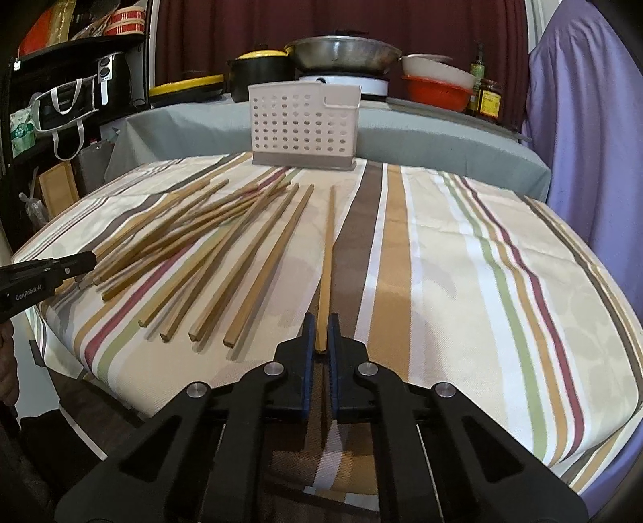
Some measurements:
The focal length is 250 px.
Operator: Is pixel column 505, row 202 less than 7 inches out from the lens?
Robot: No
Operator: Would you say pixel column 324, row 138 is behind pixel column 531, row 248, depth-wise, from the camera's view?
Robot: Yes
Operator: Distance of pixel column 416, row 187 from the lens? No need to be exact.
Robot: 13 inches
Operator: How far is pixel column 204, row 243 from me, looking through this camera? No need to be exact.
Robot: 8 inches
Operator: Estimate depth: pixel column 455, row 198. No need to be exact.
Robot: 12 inches
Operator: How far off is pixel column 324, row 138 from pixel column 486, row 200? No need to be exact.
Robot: 11 inches
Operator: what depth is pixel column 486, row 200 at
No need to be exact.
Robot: 13 inches
